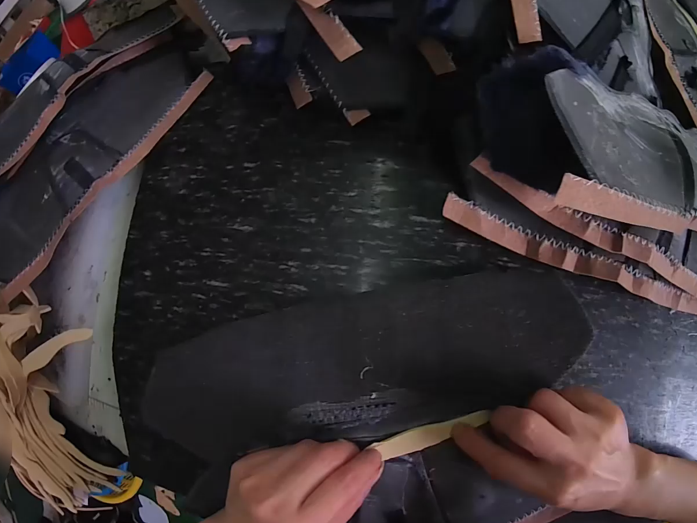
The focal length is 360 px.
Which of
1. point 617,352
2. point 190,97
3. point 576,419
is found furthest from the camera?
point 190,97

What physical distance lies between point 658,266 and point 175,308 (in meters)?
0.368

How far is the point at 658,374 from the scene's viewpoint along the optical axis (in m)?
0.199

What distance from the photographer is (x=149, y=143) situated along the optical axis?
286 mm

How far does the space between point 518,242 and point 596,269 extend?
6.2 centimetres

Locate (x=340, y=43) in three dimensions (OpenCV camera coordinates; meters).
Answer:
(-0.007, -0.139, 0.195)

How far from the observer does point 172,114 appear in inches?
11.41

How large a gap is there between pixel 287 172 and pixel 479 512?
0.286 meters

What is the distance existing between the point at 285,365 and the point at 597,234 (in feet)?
0.752

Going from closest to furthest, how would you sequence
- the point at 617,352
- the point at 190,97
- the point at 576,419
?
the point at 576,419
the point at 617,352
the point at 190,97

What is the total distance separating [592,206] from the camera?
142 millimetres

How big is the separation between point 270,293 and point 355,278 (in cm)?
6.3

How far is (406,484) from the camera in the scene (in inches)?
8.30

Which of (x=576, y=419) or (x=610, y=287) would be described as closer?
(x=576, y=419)

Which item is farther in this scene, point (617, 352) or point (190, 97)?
point (190, 97)

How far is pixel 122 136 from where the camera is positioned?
0.902 feet

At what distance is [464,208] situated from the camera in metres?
0.227

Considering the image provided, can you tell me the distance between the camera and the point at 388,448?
0.209 m

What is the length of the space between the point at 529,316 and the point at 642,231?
10.5 cm

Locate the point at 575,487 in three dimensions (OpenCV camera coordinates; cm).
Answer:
(12.5, 12.2, 13.6)

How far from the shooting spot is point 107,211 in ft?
0.979

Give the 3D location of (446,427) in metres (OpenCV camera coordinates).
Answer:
(0.064, 0.108, 0.208)

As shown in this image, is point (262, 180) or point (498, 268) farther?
point (262, 180)
